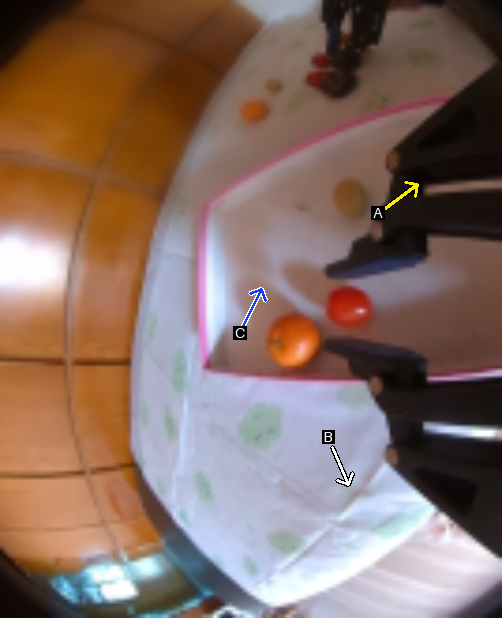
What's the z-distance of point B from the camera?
Around 5.9 inches.
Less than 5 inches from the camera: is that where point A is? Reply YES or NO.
YES.
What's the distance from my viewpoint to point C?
Around 8.8 inches.
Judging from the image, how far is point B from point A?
Around 8.2 inches.
